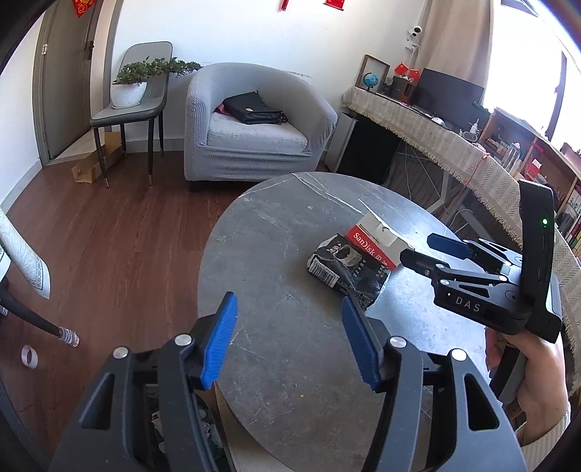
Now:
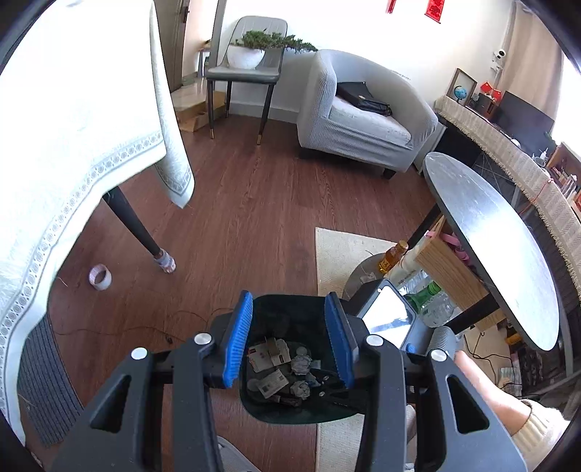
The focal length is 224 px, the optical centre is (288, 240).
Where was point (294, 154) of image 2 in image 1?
[186, 188]
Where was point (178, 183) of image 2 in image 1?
[34, 280]
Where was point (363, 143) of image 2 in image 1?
[251, 162]
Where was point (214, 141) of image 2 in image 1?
[109, 190]
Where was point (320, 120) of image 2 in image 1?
[197, 149]
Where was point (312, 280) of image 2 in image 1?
hidden
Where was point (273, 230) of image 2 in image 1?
[159, 285]
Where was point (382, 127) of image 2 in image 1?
[270, 139]
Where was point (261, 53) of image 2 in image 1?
[142, 85]
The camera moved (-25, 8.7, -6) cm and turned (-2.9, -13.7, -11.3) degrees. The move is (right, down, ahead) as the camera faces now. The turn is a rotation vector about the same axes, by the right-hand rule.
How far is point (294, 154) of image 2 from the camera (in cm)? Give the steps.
Same point in image 1: (186, 188)
Lens distortion: too large to triangulate
Depth by eye ≈ 125.3 cm
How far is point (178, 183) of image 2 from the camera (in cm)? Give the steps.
Same point in image 1: (34, 280)
Lens distortion: too large to triangulate
Depth by eye ≈ 40.9 cm
